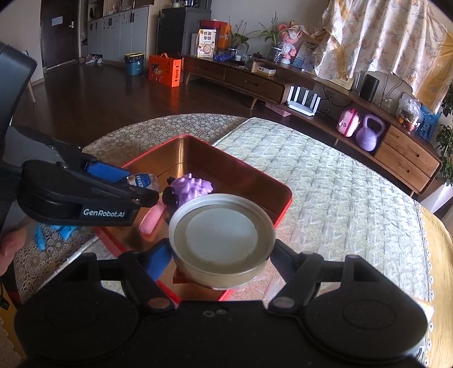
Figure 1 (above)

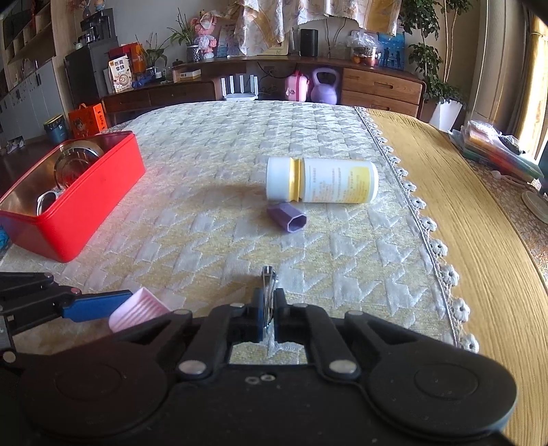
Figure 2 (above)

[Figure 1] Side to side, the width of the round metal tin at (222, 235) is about 65 millimetres.
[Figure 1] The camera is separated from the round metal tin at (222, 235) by 134 millimetres.
